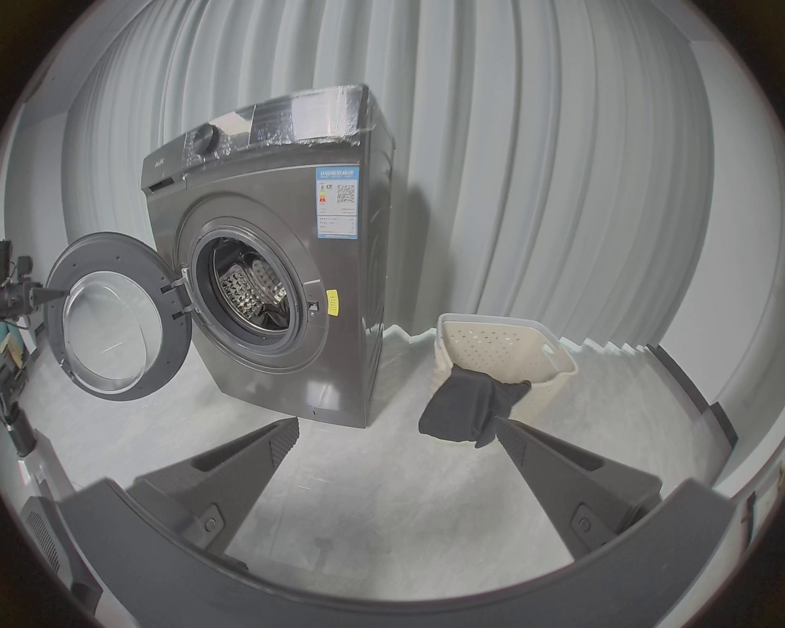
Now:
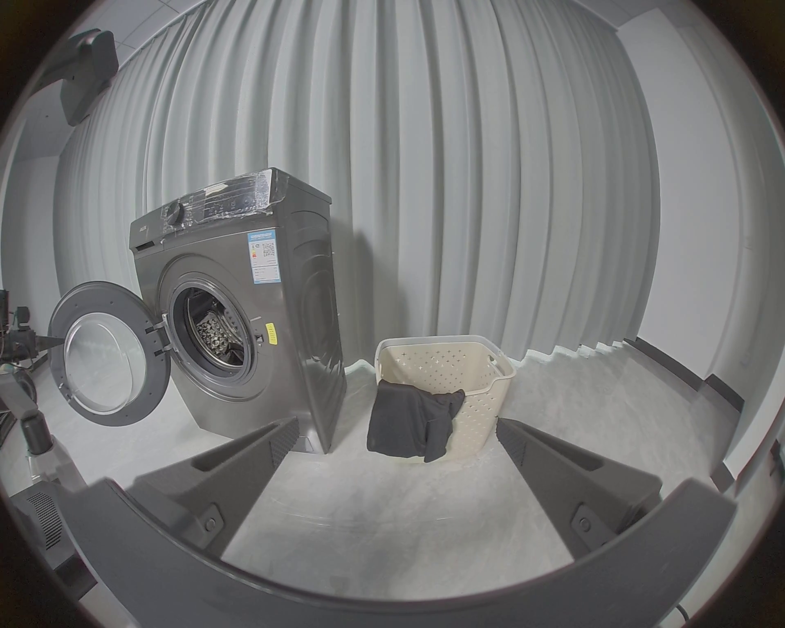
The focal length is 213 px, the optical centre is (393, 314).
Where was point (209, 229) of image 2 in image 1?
[257, 160]
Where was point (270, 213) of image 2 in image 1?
[357, 144]
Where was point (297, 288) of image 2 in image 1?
[370, 247]
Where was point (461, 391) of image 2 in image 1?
[528, 383]
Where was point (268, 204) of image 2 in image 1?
[354, 130]
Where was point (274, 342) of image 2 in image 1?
[333, 313]
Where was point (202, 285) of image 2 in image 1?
[237, 235]
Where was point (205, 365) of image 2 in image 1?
[233, 328]
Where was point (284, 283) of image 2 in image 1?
[360, 240]
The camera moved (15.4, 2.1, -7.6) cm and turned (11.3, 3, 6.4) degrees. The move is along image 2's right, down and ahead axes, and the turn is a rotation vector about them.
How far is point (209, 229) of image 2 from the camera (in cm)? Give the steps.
In image 1: (257, 160)
Lens distortion: too large to triangulate
Estimated depth ≈ 36.8 cm
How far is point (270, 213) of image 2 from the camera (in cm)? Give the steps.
In image 1: (357, 144)
Lens distortion: too large to triangulate
Estimated depth ≈ 36.1 cm
